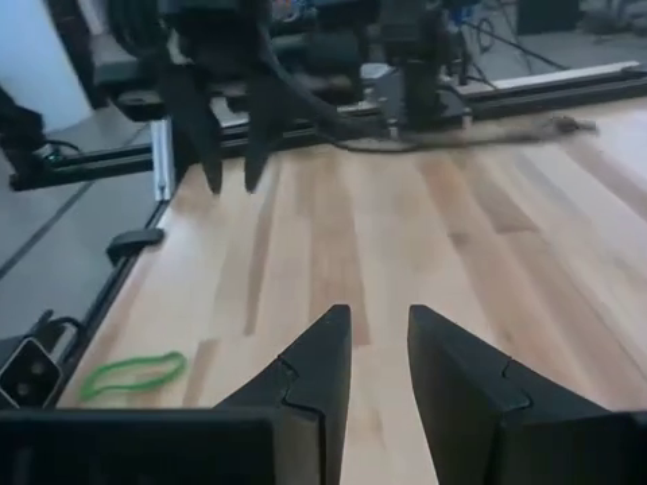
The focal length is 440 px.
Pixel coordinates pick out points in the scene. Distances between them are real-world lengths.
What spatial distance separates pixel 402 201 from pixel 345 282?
0.145 m

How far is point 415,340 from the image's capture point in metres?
0.096

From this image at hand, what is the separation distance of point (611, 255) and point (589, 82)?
0.429 meters

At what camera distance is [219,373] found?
0.322 meters

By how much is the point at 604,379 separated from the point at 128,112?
1.220 ft

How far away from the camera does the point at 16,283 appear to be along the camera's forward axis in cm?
206.6

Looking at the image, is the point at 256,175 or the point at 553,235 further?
the point at 553,235

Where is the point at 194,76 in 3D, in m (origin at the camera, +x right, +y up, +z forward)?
(-0.087, 0.113, 0.301)

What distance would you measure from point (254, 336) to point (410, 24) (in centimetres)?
44.6

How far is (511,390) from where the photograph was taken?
64 millimetres

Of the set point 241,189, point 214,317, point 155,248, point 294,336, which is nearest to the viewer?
point 294,336

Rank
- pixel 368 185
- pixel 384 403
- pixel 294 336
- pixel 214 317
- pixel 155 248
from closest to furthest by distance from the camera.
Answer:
pixel 384 403 < pixel 294 336 < pixel 214 317 < pixel 155 248 < pixel 368 185

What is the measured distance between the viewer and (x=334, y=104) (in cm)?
34.6

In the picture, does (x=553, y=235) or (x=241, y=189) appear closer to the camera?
(x=553, y=235)

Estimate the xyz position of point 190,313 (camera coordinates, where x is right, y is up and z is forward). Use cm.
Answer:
(-11.4, -6.1, 38.2)

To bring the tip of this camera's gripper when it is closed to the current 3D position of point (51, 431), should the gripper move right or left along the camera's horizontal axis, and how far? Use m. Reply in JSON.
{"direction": "left", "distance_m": 0.037}

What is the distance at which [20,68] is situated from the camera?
141.59 inches

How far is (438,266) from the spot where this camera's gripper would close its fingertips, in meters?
0.289

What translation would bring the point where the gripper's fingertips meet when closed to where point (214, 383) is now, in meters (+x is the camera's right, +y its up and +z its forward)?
(-0.091, -0.081, 0.206)

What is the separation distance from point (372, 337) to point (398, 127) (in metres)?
0.402

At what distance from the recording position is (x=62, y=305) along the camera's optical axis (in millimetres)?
425

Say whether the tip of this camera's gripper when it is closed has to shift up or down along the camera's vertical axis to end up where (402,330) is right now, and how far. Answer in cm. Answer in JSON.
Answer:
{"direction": "down", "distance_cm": 4.7}

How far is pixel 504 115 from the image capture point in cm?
64.2

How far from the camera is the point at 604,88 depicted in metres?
0.633

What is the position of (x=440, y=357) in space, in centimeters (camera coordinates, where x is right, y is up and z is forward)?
(2.2, -2.1, 8.1)

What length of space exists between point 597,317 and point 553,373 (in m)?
0.066

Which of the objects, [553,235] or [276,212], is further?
[276,212]
